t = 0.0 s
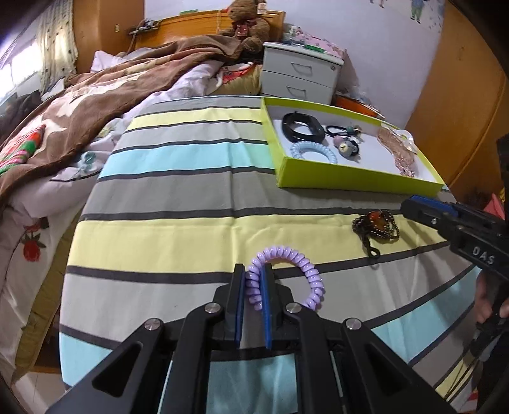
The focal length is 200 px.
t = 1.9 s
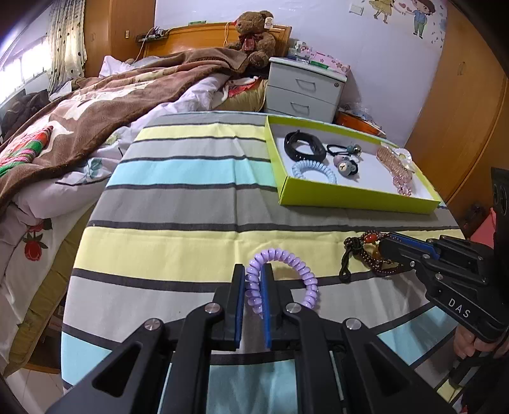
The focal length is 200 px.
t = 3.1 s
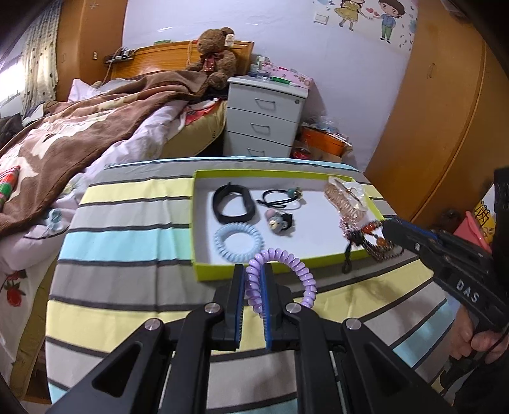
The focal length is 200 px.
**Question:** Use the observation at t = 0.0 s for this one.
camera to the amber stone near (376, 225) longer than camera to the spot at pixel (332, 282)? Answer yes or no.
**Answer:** Yes.

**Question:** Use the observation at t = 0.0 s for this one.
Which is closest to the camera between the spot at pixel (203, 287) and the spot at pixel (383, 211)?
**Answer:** spot at pixel (203, 287)

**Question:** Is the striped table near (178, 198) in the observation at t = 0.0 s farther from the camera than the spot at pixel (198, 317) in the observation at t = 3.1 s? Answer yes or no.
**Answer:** Yes.

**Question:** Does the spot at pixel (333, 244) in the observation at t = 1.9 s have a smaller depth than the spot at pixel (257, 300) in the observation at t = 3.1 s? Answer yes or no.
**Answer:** No.

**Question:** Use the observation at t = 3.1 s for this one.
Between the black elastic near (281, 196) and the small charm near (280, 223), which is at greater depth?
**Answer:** black elastic

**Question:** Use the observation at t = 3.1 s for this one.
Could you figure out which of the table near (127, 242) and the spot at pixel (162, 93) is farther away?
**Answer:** spot at pixel (162, 93)

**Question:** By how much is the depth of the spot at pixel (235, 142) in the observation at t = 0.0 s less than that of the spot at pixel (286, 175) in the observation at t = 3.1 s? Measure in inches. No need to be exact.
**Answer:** 3

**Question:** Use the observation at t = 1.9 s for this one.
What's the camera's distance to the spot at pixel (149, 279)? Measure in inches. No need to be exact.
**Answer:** 5

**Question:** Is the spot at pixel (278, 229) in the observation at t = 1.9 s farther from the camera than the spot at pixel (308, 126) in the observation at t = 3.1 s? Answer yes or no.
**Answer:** No.

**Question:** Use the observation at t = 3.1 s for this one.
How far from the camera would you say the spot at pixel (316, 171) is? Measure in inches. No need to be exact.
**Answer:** 15

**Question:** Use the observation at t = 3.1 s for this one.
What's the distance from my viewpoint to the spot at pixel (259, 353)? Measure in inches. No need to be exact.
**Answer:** 6

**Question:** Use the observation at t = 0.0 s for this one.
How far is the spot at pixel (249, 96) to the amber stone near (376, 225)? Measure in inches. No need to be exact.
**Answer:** 12

